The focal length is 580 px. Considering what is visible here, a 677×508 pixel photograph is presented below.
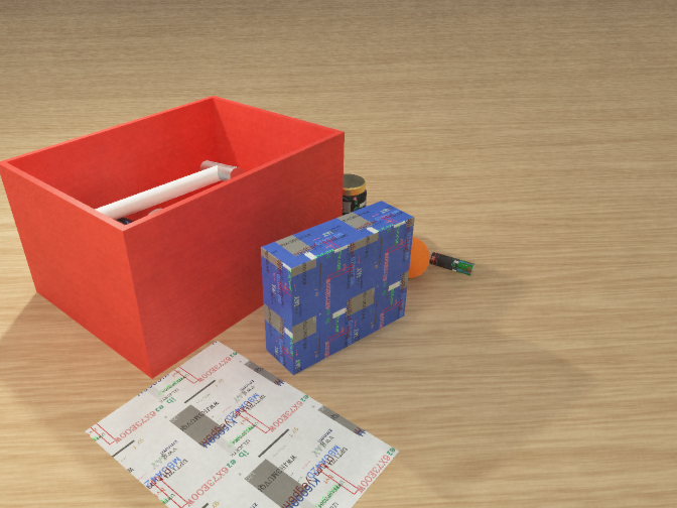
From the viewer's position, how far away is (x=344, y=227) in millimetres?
746

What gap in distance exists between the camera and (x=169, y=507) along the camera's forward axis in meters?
0.580

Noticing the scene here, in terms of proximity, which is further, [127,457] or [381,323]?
[381,323]

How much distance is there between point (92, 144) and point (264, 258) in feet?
1.235

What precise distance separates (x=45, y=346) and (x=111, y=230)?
26.2 cm

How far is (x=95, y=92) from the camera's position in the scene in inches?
70.92

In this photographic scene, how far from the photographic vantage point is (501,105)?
5.650ft

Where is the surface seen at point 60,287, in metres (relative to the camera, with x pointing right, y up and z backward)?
(-0.400, -0.049, -0.810)

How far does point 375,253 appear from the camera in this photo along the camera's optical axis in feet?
2.466

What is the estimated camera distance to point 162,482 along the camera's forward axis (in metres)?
0.605

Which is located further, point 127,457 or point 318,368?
point 318,368

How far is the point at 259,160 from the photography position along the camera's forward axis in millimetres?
1024

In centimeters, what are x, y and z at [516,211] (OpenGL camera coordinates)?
(34.5, 8.3, -115.5)

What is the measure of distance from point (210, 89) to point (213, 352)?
4.176ft

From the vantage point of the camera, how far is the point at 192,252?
0.715m

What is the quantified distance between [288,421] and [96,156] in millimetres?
515

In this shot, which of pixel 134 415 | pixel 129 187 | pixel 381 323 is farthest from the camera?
pixel 129 187
